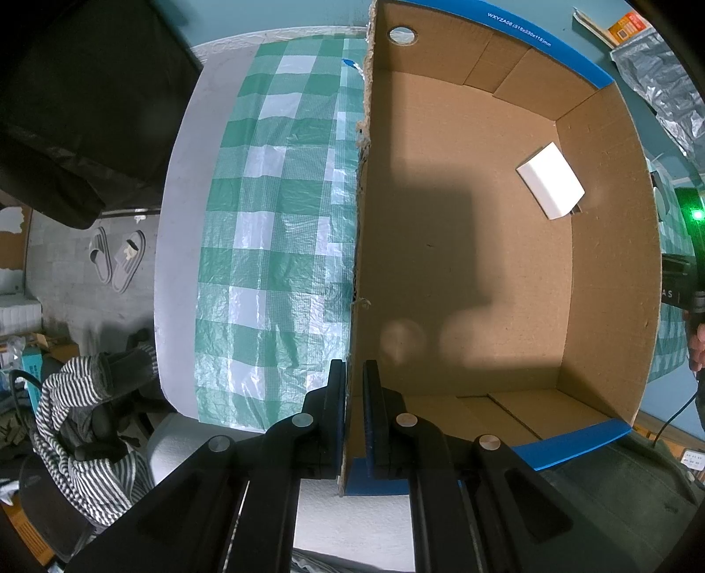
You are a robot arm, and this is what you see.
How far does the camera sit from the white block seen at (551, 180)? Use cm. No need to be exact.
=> Depth: 17 centimeters.
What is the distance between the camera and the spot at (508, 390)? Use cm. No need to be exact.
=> The camera is 21 centimeters from the spot at (508, 390).
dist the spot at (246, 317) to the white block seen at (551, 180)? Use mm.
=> Around 284 millimeters, point to point.
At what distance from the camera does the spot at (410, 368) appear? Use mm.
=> Its depth is about 205 millimeters.
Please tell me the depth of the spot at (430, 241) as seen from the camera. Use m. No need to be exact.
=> The spot at (430, 241) sits about 0.20 meters away.
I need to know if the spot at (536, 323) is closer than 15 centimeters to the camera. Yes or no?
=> No
